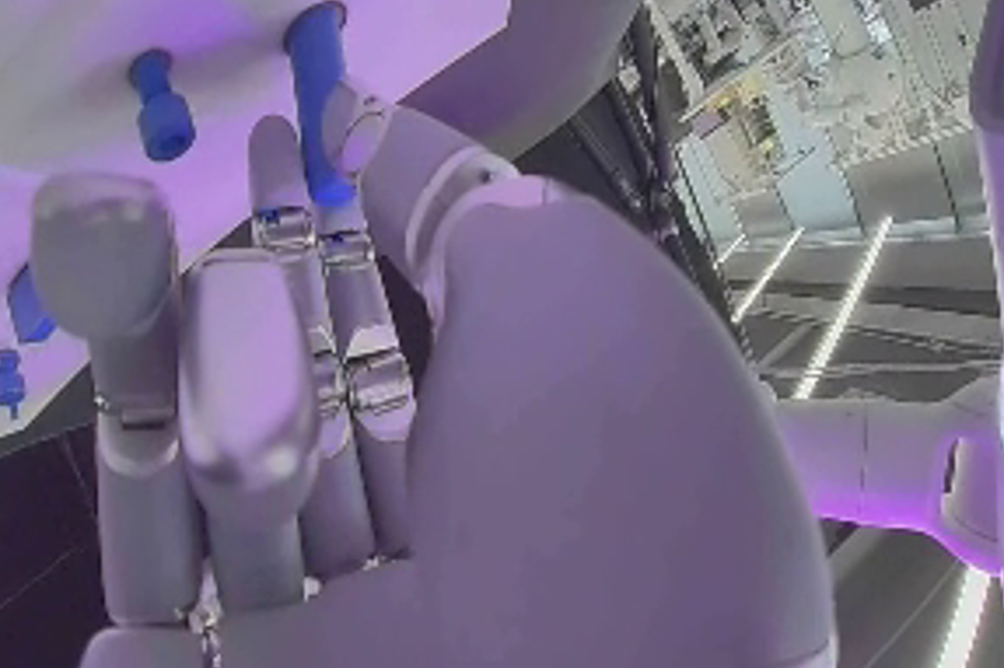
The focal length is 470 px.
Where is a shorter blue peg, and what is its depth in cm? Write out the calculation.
Location: (166, 106)
Endpoints: (151, 50), (172, 159)
Span in the image = sqrt((172 - 151)^2 + (159 - 50)^2) = 111 px
Real span: about 2.3 cm
Distance = focal length * real span / span in the image = 470 * 2.3 / 111 = 9.7 cm
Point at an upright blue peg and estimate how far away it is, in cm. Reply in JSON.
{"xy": [316, 89], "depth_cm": 12.5}
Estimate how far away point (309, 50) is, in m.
0.123
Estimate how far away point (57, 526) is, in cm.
59.1
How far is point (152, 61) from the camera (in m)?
0.096
